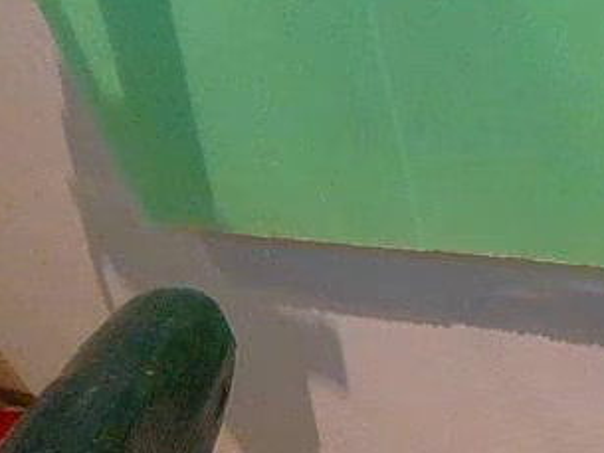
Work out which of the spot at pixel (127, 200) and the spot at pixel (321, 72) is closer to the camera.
The spot at pixel (321, 72).
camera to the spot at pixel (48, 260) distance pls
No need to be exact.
578 millimeters.
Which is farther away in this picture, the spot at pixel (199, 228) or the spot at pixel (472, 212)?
The spot at pixel (199, 228).
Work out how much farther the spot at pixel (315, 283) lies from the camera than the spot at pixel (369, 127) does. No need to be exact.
106 millimeters.
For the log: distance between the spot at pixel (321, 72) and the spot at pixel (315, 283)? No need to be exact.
146 millimeters.
